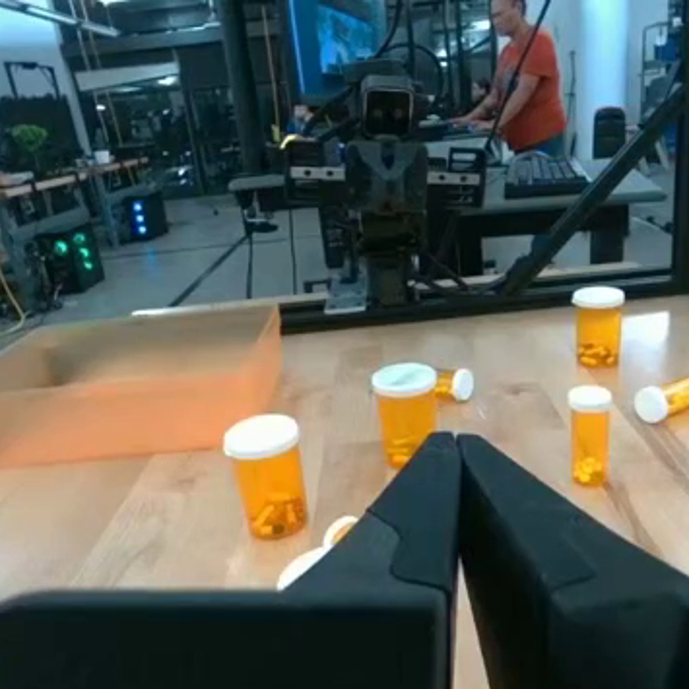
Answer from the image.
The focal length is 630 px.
1. Would you say the orange tray at pixel (131, 387) is left or right of the gripper?
left
2. If we only count the gripper's forward direction, how far is the white cap at pixel (264, 435) from the fingertips? Roughly is fine.
24 centimetres
3. Where's the white cap at pixel (264, 435) relative to the claw, left or right?
left
4. Tell me how much farther the gripper must advance to line up with the orange tray at pixel (131, 387). Roughly is fine.
35 centimetres
